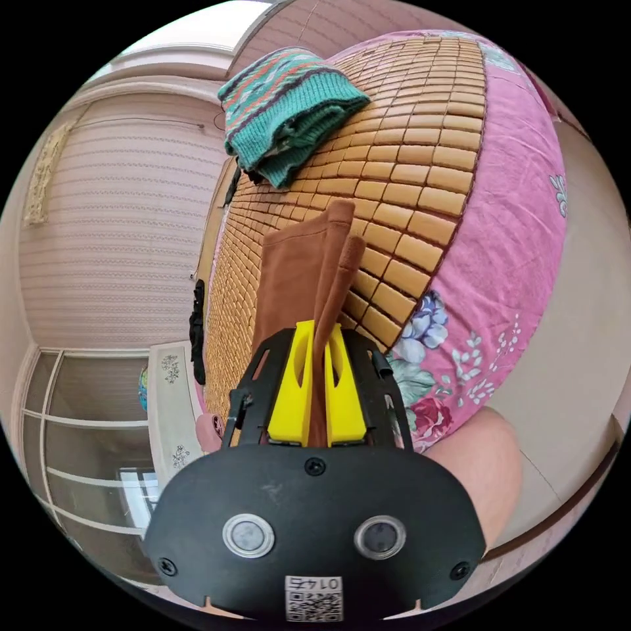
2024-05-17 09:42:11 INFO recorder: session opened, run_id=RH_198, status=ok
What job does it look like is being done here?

It looks like clothes or other fabric items are being picked up, folded or tidied on a bed.

Which one is more in the foreground, the bed at (421,171) or the spot at pixel (209,427)?

bed at (421,171)

What's the range from the camera to the spot at pixel (167,277) in cm? Digits only.

134.0

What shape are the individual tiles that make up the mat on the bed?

The tiles are rectangular.

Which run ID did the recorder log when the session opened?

The run ID logged was RH_198.

Could you work out the distance between the bed at (421,171) and the spot at pixel (167,277) in cm? Digits only.

193.3

Depth estimate for the spot at pixel (371,471), please. I need it in cm. Digits only.

4.1

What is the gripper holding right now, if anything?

It is holding a piece of brown fabric between its yellow fingers.

